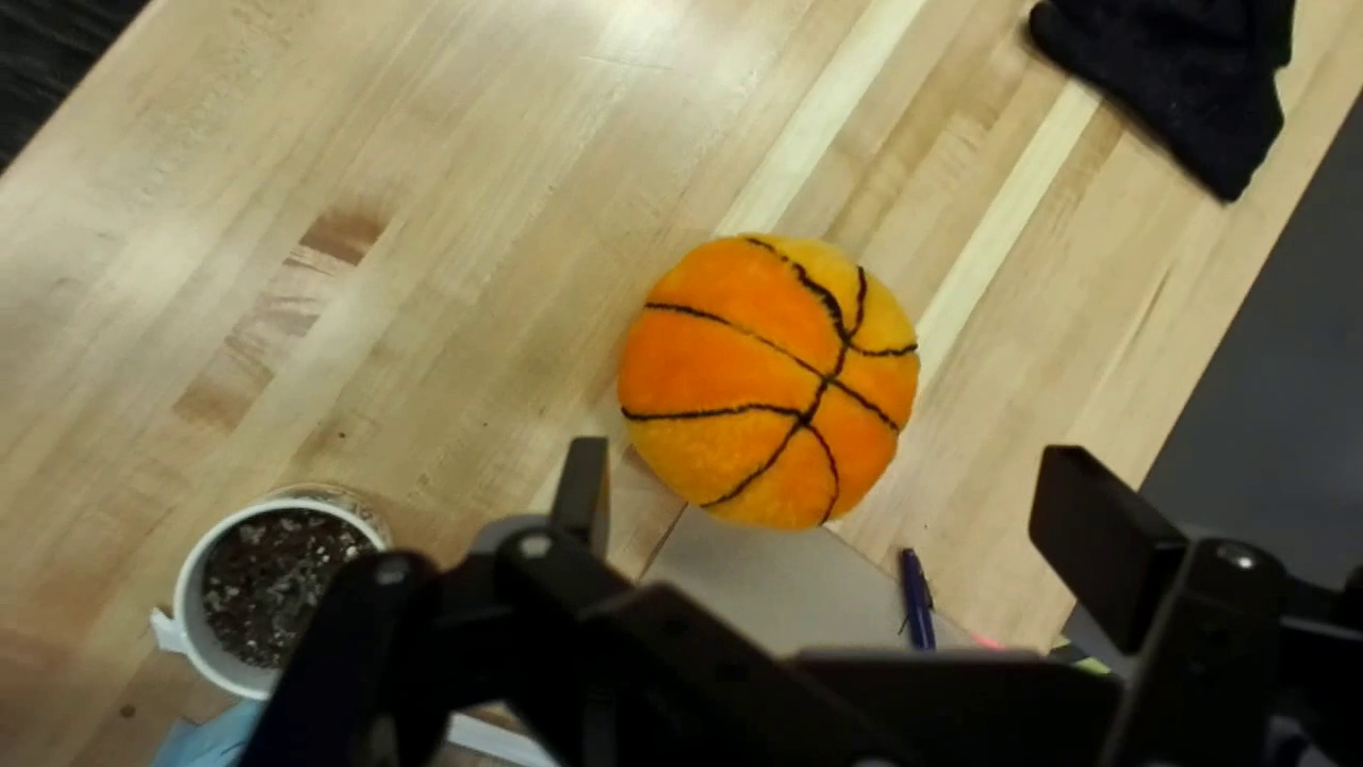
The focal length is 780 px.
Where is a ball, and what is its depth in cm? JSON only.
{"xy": [769, 385], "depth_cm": 31.5}
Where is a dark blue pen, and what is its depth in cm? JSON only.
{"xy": [917, 603], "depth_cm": 44.1}
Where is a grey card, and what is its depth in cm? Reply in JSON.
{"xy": [756, 582], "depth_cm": 42.1}
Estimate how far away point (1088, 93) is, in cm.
47.7
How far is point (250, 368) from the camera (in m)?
0.352
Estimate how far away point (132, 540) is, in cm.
34.0
